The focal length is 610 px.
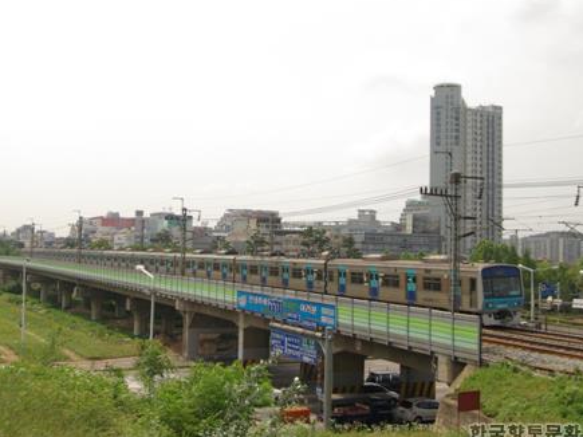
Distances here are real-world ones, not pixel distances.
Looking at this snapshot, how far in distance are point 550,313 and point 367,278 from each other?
33.1 m

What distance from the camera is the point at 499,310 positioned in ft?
88.6

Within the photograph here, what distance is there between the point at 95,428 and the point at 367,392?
66.6 ft

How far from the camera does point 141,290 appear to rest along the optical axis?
45.5 m

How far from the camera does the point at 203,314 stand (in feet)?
136

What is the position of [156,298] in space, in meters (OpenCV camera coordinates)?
(-10.50, 6.20, 46.62)

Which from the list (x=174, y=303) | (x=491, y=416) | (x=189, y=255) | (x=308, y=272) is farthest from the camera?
(x=189, y=255)

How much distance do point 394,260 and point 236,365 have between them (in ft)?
70.9

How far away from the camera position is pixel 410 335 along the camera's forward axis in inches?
805

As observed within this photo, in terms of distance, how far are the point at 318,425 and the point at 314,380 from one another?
1105 cm

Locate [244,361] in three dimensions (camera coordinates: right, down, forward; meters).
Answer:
(-2.70, 8.20, 34.75)

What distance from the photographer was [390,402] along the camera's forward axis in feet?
85.2

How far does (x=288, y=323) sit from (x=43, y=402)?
17153 millimetres

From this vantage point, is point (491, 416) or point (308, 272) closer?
point (491, 416)

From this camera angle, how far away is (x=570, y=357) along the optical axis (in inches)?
740

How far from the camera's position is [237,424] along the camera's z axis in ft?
31.3

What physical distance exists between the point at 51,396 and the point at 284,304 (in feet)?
53.8

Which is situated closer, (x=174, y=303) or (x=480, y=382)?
(x=480, y=382)

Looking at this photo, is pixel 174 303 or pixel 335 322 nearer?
pixel 335 322

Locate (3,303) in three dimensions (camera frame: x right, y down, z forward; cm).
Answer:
(-3511, 1041, 7260)

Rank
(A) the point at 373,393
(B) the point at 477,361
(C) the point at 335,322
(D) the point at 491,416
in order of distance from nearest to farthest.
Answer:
(D) the point at 491,416 < (B) the point at 477,361 < (C) the point at 335,322 < (A) the point at 373,393

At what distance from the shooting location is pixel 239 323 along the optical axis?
114ft

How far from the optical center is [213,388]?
34.9 ft
